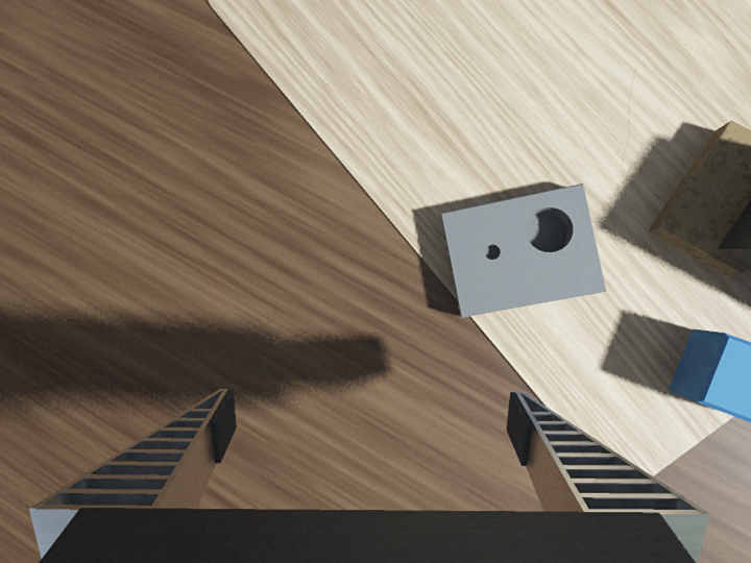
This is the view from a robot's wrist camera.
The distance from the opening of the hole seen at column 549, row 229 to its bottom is 0.4 inches.
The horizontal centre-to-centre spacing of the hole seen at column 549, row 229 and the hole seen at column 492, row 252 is 1.0 inches.
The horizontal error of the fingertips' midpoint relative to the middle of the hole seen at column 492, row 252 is 3.0 inches.
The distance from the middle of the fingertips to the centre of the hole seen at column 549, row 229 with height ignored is 3.8 inches.
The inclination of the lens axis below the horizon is 81 degrees.
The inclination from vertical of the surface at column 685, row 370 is 0 degrees.
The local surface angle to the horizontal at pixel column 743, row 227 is 79 degrees.
